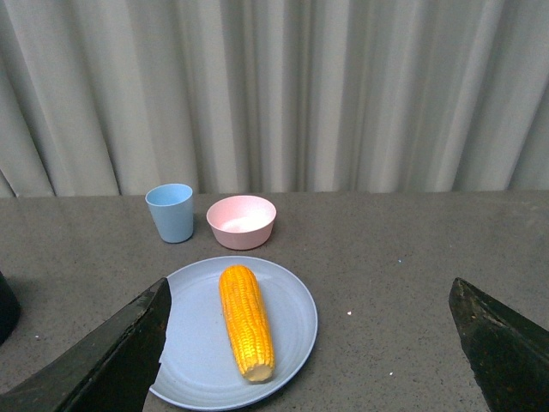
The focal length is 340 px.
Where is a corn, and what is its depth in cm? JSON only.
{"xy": [246, 321], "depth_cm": 37.8}
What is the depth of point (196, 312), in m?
0.443
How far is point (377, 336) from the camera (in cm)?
41.3
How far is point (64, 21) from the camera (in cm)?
57.3
